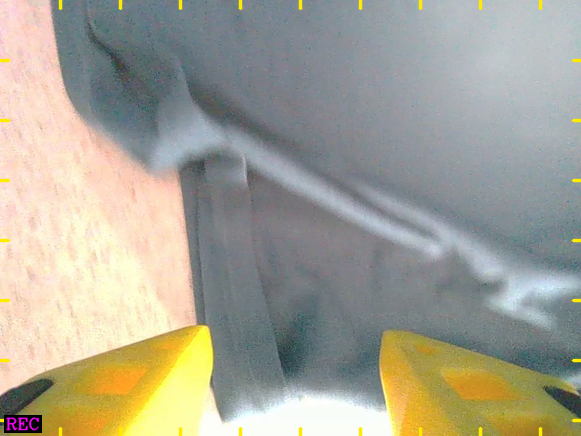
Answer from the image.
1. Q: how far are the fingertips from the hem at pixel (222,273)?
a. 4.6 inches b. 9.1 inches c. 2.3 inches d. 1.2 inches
a
